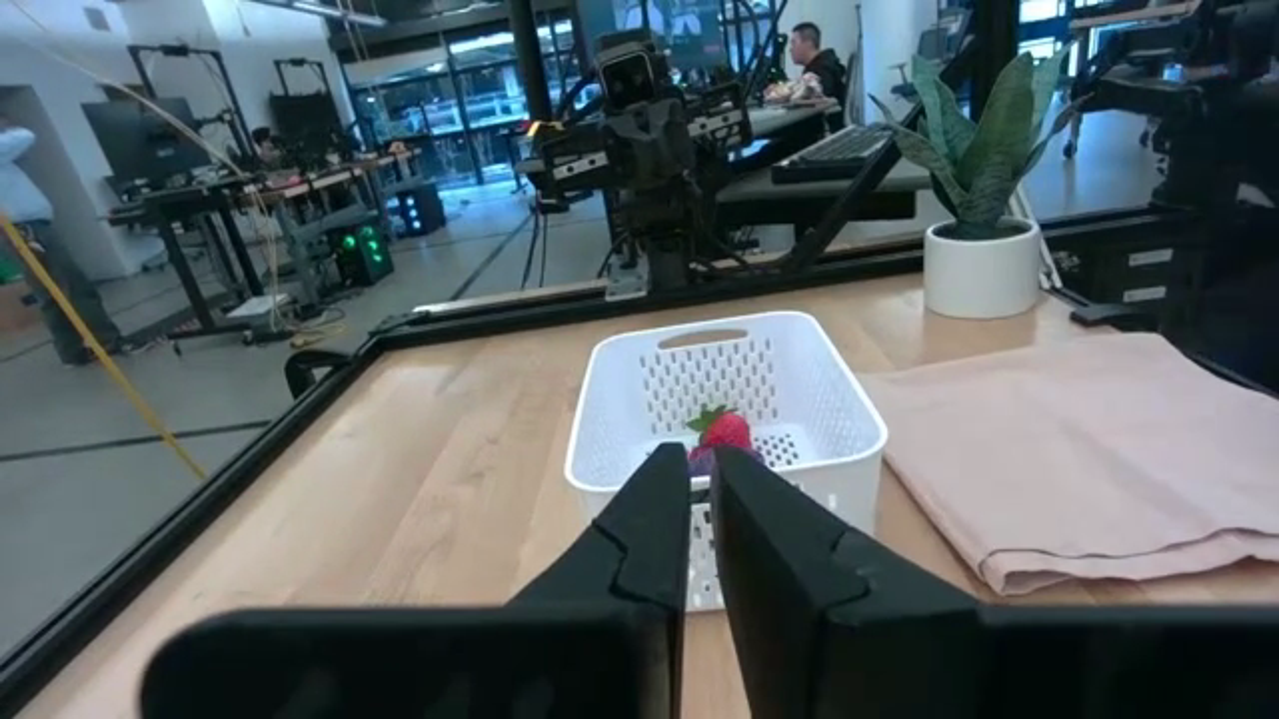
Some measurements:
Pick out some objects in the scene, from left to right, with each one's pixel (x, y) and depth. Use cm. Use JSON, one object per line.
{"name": "black computer monitor", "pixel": [136, 142], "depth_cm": 337.1}
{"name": "black computer monitor", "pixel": [306, 114], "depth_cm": 384.1}
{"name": "black computer tower", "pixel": [362, 252], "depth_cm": 386.9}
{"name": "black computer tower", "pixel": [420, 210], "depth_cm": 436.9}
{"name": "red strawberry", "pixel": [720, 426], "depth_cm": 42.0}
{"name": "white plastic basket", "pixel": [814, 424], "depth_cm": 41.8}
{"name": "black keyboard", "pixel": [842, 154], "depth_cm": 94.6}
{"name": "green potted plant", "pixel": [984, 262], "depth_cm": 55.8}
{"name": "pink cloth", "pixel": [1096, 456], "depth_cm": 36.4}

